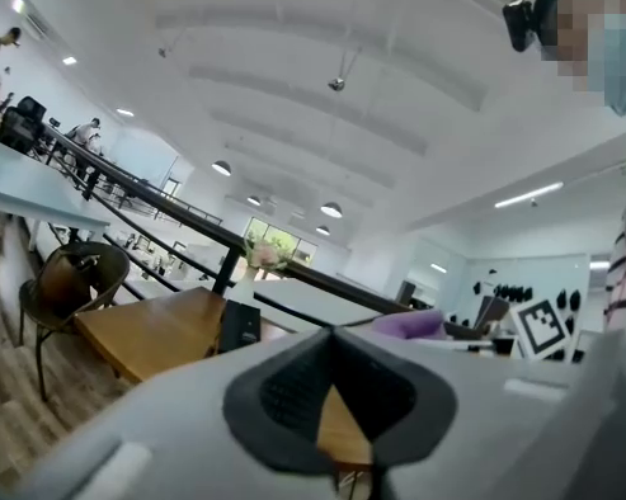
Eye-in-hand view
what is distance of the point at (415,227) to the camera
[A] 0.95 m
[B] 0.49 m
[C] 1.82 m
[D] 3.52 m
D

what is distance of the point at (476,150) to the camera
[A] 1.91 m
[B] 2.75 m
A

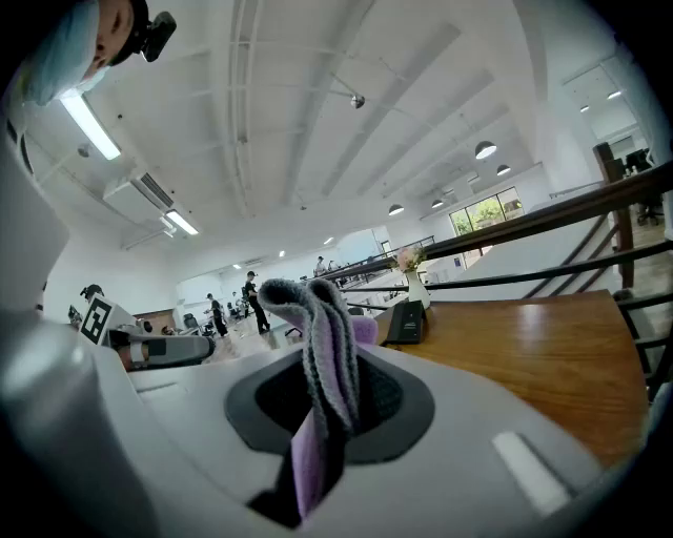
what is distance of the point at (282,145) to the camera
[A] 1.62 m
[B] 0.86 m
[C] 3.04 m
C

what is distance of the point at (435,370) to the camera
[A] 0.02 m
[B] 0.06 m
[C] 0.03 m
B

